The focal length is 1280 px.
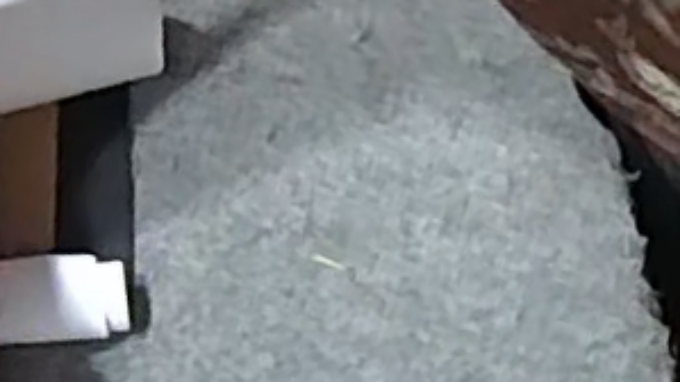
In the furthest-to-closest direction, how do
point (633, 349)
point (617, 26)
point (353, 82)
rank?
point (353, 82)
point (633, 349)
point (617, 26)

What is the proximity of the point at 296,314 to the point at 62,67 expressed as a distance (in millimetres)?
165

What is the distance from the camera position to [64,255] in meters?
0.562

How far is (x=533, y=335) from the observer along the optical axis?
55.6 cm

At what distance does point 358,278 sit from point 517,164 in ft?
0.298

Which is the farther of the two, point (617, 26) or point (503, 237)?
point (503, 237)

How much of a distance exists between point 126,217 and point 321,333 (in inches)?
4.20

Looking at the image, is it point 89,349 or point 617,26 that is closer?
point 617,26

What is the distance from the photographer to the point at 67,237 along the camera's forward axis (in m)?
0.576

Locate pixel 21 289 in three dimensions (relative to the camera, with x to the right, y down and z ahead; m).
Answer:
(-0.138, 0.043, 0.551)

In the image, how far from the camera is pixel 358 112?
2.015ft

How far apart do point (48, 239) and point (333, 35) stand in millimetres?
174

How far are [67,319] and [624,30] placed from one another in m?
0.315

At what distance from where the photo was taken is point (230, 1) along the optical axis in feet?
2.137

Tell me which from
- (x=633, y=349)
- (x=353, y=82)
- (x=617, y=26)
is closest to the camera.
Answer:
(x=617, y=26)

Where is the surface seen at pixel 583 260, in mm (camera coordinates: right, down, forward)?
(106, 30, 572)

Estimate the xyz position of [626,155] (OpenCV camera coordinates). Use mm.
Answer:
(132, -16, 606)

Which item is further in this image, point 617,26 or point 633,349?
point 633,349

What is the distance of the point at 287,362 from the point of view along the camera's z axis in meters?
0.554

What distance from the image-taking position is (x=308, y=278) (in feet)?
1.884

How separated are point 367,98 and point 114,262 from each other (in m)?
0.146

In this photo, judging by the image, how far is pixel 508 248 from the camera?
1.885ft

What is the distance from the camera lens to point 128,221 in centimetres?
58.7
